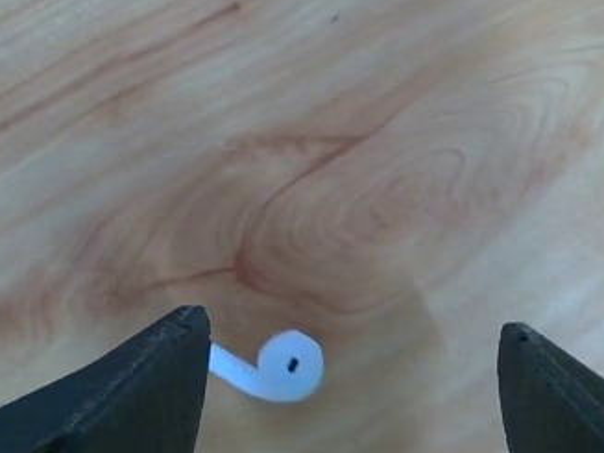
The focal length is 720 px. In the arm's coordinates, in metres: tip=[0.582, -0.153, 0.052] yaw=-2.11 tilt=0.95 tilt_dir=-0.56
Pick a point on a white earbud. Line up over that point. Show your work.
White earbud: at (289, 374)
Where the gripper would land: (344, 321)
Offset right in the image: about -0.013 m
Offset up in the image: about -0.013 m
Image right, in the arm's axes = (cos(yaw), sin(yaw)) = (cos(-2.11), sin(-2.11)) = (-0.513, -0.858)
Image up, in the arm's axes = (-sin(yaw), cos(yaw)) = (0.858, -0.513)
Move = offset right * image right + offset up * image up = -0.013 * (-0.513, -0.858) + (-0.013) * (0.858, -0.513) = (-0.004, 0.018) m
Target = tip + move = (0.582, -0.153) + (-0.004, 0.018) = (0.578, -0.135) m
Distance to move = sqrt((-0.004)^2 + 0.018^2) = 0.018 m
Lined up before the move (within 0.02 m)? 0.018 < 0.02, so yes
